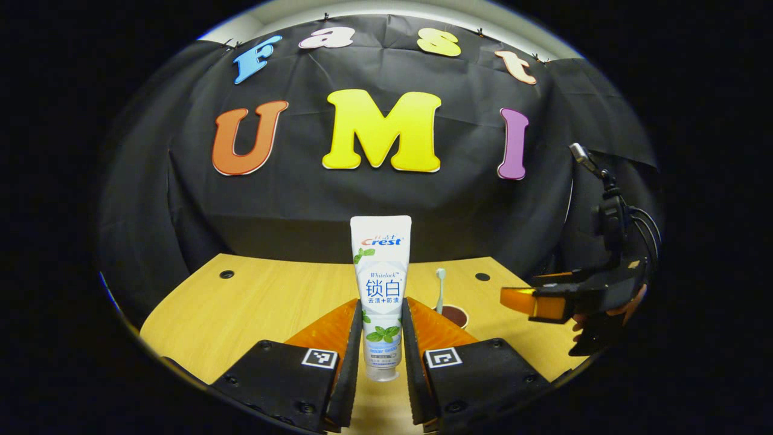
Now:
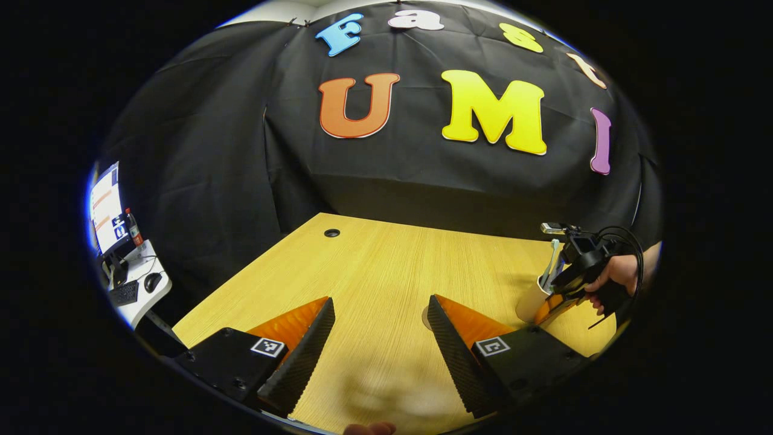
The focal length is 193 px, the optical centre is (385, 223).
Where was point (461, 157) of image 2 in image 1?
[343, 187]
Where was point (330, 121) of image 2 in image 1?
[220, 157]
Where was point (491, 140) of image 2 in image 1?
[375, 164]
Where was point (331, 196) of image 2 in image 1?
[225, 236]
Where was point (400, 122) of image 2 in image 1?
[282, 154]
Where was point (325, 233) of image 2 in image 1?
[220, 275]
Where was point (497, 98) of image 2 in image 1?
[384, 115]
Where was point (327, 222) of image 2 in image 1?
[223, 263]
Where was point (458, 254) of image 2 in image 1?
[347, 290]
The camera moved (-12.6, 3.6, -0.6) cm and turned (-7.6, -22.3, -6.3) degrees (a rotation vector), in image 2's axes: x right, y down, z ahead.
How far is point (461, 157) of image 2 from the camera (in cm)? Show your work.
Match in image 1: (343, 187)
Lens distortion: too large to triangulate
Depth ≈ 51.8 cm
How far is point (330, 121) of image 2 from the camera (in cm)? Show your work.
Match in image 1: (220, 157)
Lens distortion: too large to triangulate
Depth ≈ 55.8 cm
